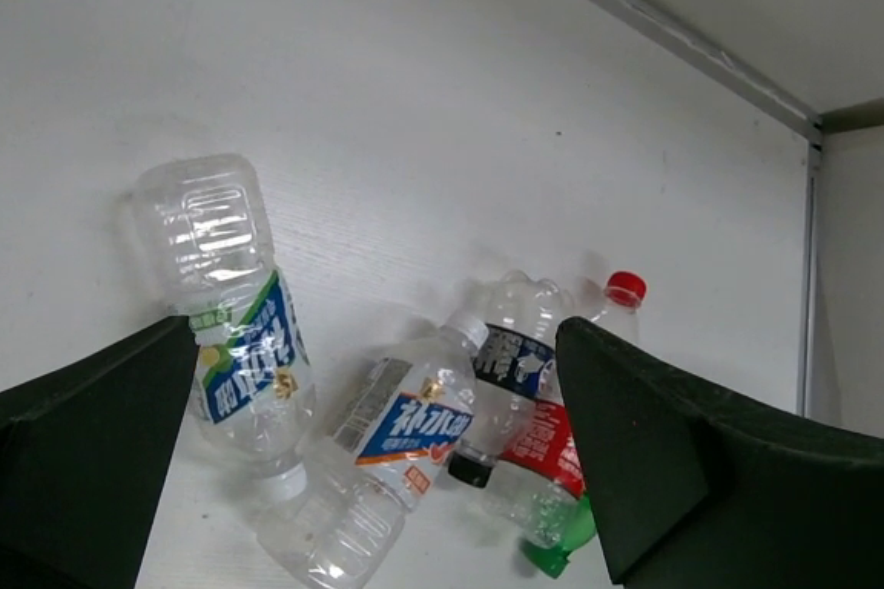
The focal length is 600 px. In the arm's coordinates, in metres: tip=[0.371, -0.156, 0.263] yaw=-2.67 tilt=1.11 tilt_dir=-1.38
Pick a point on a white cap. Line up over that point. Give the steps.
White cap: at (278, 488)
Where the gripper would land: (210, 341)
Offset right in the image: about 0.046 m
Offset up in the image: about -0.082 m
Image right, in the arm's axes = (cos(yaw), sin(yaw)) = (cos(-2.67), sin(-2.67)) = (-0.891, -0.454)
Image up, in the arm's axes = (-sin(yaw), cos(yaw)) = (0.454, -0.891)
Move = offset right * image right + offset up * image up = 0.046 * (-0.891, -0.454) + (-0.082) * (0.454, -0.891) = (-0.078, 0.052) m
Target = tip + move = (0.371, -0.156) + (-0.078, 0.052) = (0.293, -0.104) m
Distance to move = sqrt((-0.078)^2 + 0.052^2) = 0.094 m
Lined up before moving (within 0.02 m)? 0.094 >= 0.02, so no
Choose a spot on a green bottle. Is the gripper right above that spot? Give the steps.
Green bottle: at (551, 562)
Where the gripper would land: (210, 341)
Offset right in the image: about 0.271 m
Offset up in the image: about -0.165 m
Image right, in the arm's axes = (cos(yaw), sin(yaw)) = (cos(-2.67), sin(-2.67)) = (-0.891, -0.454)
Image up, in the arm's axes = (-sin(yaw), cos(yaw)) = (0.454, -0.891)
Move = offset right * image right + offset up * image up = 0.271 * (-0.891, -0.454) + (-0.165) * (0.454, -0.891) = (-0.316, 0.024) m
Target = tip + move = (0.371, -0.156) + (-0.316, 0.024) = (0.055, -0.132) m
Distance to move = sqrt((-0.316)^2 + 0.024^2) = 0.317 m
Lined up (within 0.02 m)? 0.317 >= 0.02, so no
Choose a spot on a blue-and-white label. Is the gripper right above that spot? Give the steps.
Blue-and-white label: at (513, 361)
Where the gripper would land: (210, 341)
Offset right in the image: about 0.210 m
Offset up in the image: about -0.013 m
Image right, in the arm's axes = (cos(yaw), sin(yaw)) = (cos(-2.67), sin(-2.67)) = (-0.891, -0.454)
Image up, in the arm's axes = (-sin(yaw), cos(yaw)) = (0.454, -0.891)
Move = offset right * image right + offset up * image up = 0.210 * (-0.891, -0.454) + (-0.013) * (0.454, -0.891) = (-0.193, -0.084) m
Target = tip + move = (0.371, -0.156) + (-0.193, -0.084) = (0.178, -0.240) m
Distance to move = sqrt((-0.193)^2 + (-0.084)^2) = 0.210 m
Lined up (within 0.02 m)? 0.210 >= 0.02, so no
